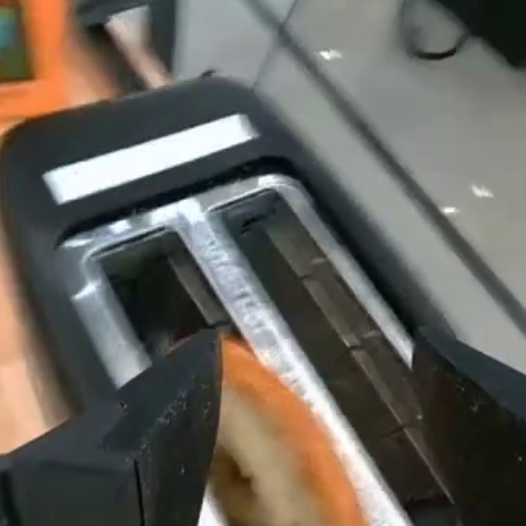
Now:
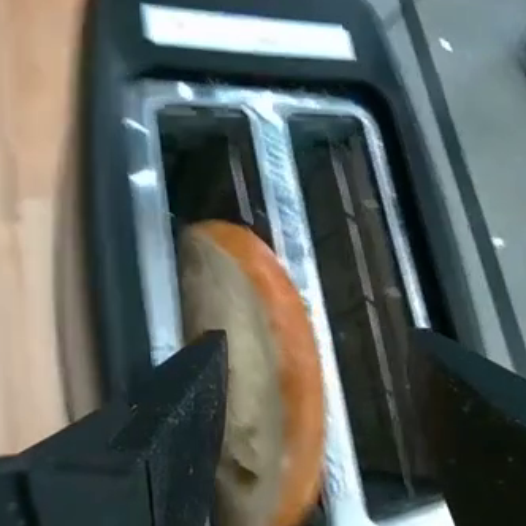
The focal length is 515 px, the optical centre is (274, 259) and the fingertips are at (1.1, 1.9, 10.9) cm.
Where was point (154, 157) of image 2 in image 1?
[107, 299]
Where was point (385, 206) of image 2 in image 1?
[332, 258]
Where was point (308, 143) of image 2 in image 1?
[238, 225]
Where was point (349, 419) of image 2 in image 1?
[377, 468]
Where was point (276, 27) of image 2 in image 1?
[170, 142]
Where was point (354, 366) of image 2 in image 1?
[358, 406]
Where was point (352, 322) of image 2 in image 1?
[345, 368]
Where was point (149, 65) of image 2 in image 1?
[69, 224]
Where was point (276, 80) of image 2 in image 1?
[187, 186]
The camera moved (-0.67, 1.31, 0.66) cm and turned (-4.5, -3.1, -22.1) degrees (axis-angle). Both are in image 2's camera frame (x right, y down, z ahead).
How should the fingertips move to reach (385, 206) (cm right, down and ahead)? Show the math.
Same point in image 1: (332, 258)
Lens distortion: small
Corrected for the turn = (332, 258) rotated by (4.5, 3.1, 22.1) degrees = (364, 246)
Disparity in y = 246 - 206 = 40 px
Pixels from centre = 246 - 259 = -13 px
Depth = (focal length × move down - pixels from centre × move ahead) / disparity = (515 × 1.31 - (-13) × 0.66) / 40 = (674.65 - (-8.58)) / 40 = 683.23 / 40 = 17.1 cm
Right of the camera = (x - centre x) × depth / focal length = (385 - 274) × 17.1 / 515 = 3.7 cm
Down from the camera = (y - centre y) × depth / focal length = (206 - 259) × 17.1 / 515 = -1.8 cm
Offset = (right, down, depth) - fingertips = (3.7, -1.8, 17.1) - (1.1, 1.9, 10.9) = (2.6, -3.7, 6.2) cm
Between the fingers? no
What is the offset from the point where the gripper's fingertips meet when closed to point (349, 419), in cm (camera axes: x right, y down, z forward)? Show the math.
Same point in image 1: (377, 468)
Lens distortion: small
Corrected for the turn = (377, 468) rotated by (4.5, 3.1, 22.1) degrees = (325, 452)
Disparity in y = 452 - 419 = 33 px
Pixels from centre = 452 - 259 = 193 px
Depth = (focal length × move down - pixels from centre × move ahead) / disparity = (515 × 1.31 - 193 × 0.66) / 33 = (674.65 - 127.38) / 33 = 547.27 / 33 = 16.6 cm
Right of the camera = (x - centre x) × depth / focal length = (349 - 274) × 16.6 / 515 = 2.4 cm
Down from the camera = (y - centre y) × depth / focal length = (419 - 259) × 16.6 / 515 = 5.2 cm
Offset = (right, down, depth) - fingertips = (2.4, 5.2, 16.6) - (1.1, 1.9, 10.9) = (1.3, 3.3, 5.7) cm
Between the fingers? no
